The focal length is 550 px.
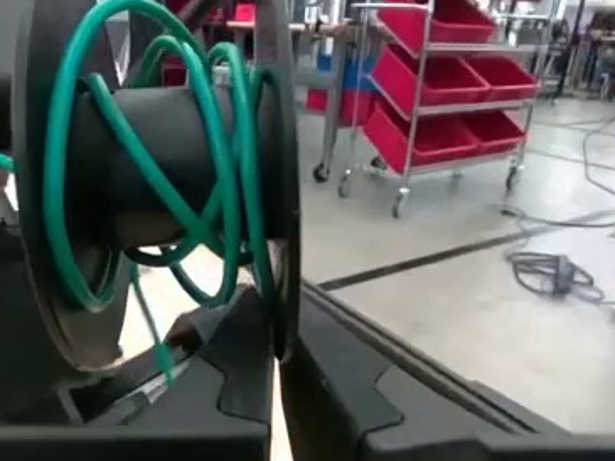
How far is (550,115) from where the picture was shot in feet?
19.019

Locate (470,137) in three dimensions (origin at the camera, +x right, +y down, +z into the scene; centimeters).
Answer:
(95.9, -56.3, 343.0)

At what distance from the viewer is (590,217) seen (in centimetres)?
341.0

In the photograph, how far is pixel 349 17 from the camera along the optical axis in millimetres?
3341

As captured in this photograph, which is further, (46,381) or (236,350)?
(46,381)

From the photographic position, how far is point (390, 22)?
9.836ft

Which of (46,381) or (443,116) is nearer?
(46,381)

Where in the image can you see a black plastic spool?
(125, 217)

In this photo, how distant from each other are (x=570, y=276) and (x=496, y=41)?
1.503 m

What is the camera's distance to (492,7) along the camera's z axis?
11.254ft

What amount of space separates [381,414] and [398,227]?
2.938 metres

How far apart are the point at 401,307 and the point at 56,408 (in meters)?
2.072

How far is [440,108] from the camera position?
10.232 ft

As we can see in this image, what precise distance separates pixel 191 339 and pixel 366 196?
3.275 m

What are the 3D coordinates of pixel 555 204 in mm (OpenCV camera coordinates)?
(1493, -163, 3588)

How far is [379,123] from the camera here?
3.280 meters

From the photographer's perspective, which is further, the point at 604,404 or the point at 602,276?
the point at 602,276

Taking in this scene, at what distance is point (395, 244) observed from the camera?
108.66 inches
